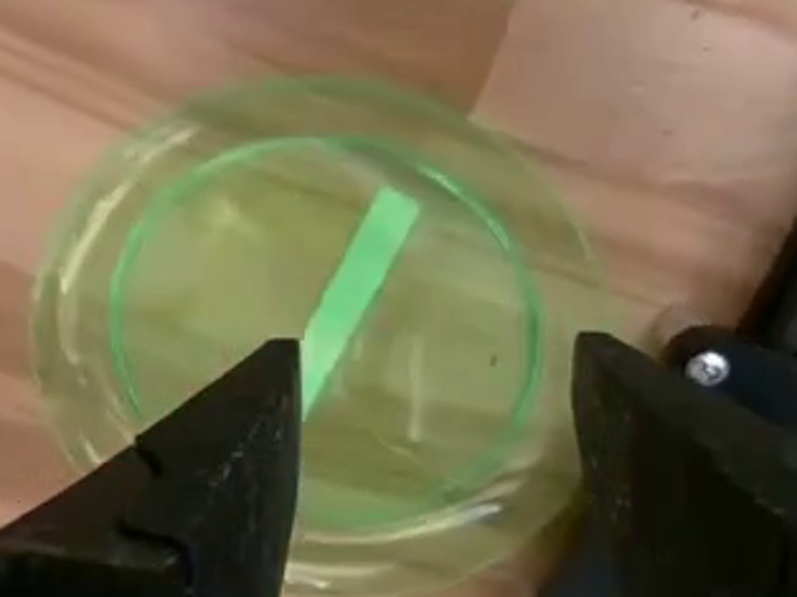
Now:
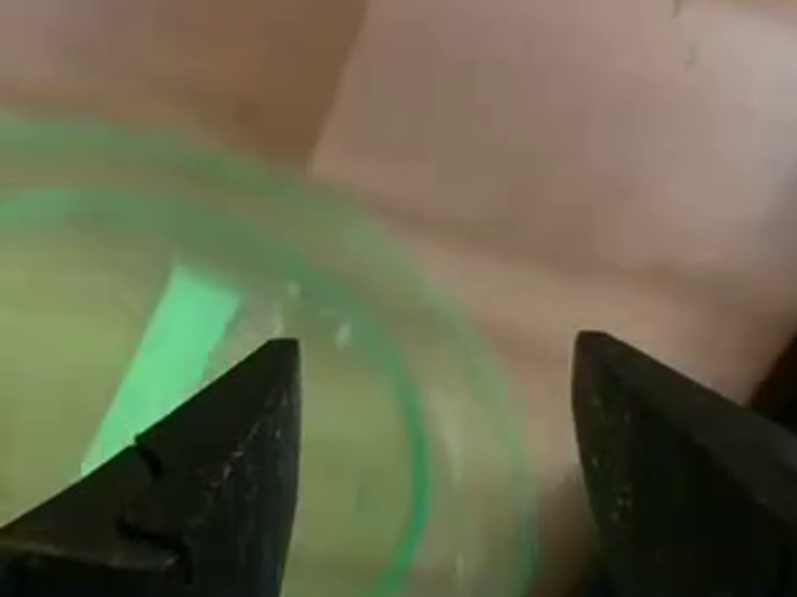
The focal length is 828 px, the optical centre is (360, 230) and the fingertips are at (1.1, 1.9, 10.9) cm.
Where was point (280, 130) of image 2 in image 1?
[455, 93]
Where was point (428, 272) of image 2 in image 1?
[544, 185]
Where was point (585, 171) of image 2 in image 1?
[643, 121]
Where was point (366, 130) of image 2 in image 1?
[508, 94]
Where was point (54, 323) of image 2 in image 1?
[299, 224]
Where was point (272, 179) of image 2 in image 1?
[448, 123]
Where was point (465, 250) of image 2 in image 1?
[570, 171]
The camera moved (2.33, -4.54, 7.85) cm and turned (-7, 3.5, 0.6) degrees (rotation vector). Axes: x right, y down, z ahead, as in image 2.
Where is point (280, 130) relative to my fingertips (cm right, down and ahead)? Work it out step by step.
In image 1: (455, 93)
Lens distortion: small
Without the rotation = (455, 93) rotated by (7, -3.5, -0.6) degrees = (404, -13)
Parallax in y = -13 - 130 = -143 px
Pixels from centre = -13 - 230 = -243 px
Depth = (focal length * move down - pixels from centre * move ahead) / parallax = (828 * (-4.54) - (-243) * 7.85) / (-143) = (-3759.12 - (-1907.55)) / (-143) = -1851.57 / (-143) = 12.9 cm
Right of the camera = (x - centre x) * depth / focal length = (280 - 360) * 12.9 / 828 = -1.2 cm
Down from the camera = (y - centre y) * depth / focal length = (130 - 230) * 12.9 / 828 = -1.6 cm
Offset = (right, down, depth) - fingertips = (-1.2, -1.6, 12.9) - (1.1, 1.9, 10.9) = (-2.3, -3.5, 2.0) cm
Between the fingers? no
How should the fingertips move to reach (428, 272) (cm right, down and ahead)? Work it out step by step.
In image 1: (544, 185)
Lens distortion: small
Without the rotation = (544, 185) rotated by (7, -3.5, -0.6) degrees = (493, 82)
Parallax in y = 82 - 272 = -190 px
Pixels from centre = 82 - 230 = -148 px
Depth = (focal length * move down - pixels from centre * move ahead) / parallax = (828 * (-4.54) - (-148) * 7.85) / (-190) = (-3759.12 - (-1161.8)) / (-190) = -2597.32 / (-190) = 13.7 cm
Right of the camera = (x - centre x) * depth / focal length = (428 - 360) * 13.7 / 828 = 1.1 cm
Down from the camera = (y - centre y) * depth / focal length = (272 - 230) * 13.7 / 828 = 0.7 cm
Offset = (right, down, depth) - fingertips = (1.1, 0.7, 13.7) - (1.1, 1.9, 10.9) = (0.0, -1.2, 2.8) cm
Between the fingers? no
